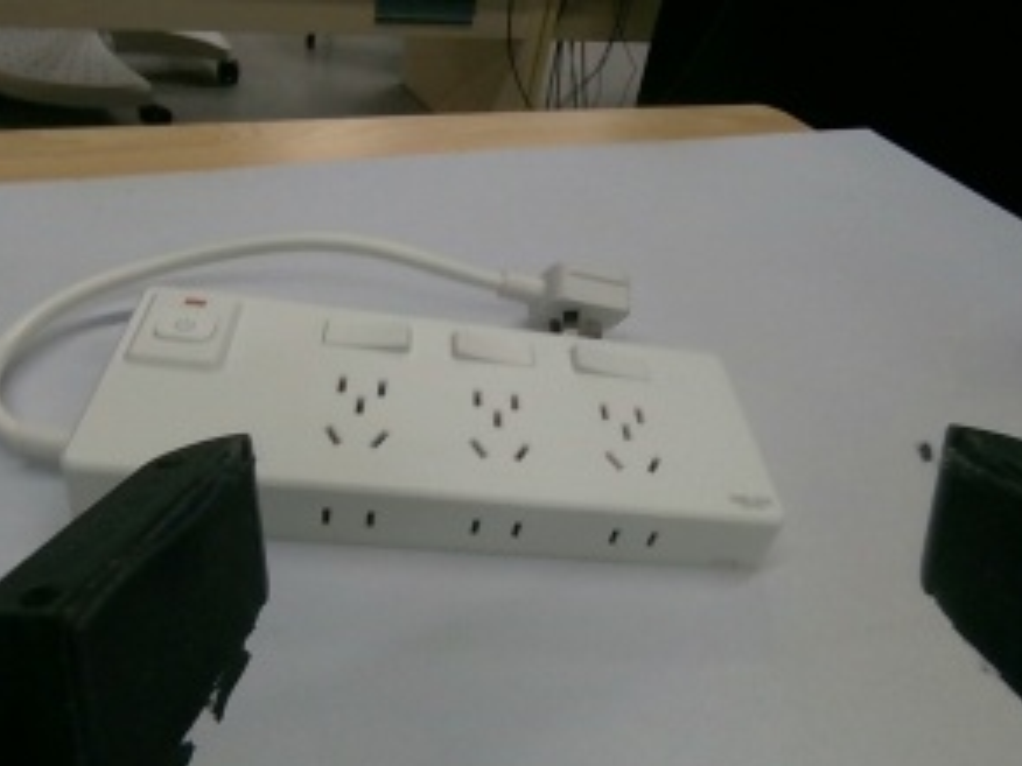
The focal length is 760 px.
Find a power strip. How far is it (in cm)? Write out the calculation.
Pixel: (456, 435)
Edge pixels: (96, 395), (766, 480)
Span in the image = sqrt((766 - 96)^2 + (480 - 395)^2) = 675 px
Real span ≈ 21.0 cm
Depth = focal length * real span / span in the image = 760 * 21.0 / 675 = 23.6 cm
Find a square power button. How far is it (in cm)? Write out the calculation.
Pixel: (183, 337)
Edge pixels: (140, 325), (227, 333)
Span in the image = sqrt((227 - 140)^2 + (333 - 325)^2) = 87 px
Real span ≈ 2.7 cm
Depth = focal length * real span / span in the image = 760 * 2.7 / 87 = 23.6 cm
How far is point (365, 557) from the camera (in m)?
0.228
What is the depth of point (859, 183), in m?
0.544
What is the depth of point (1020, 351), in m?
0.411
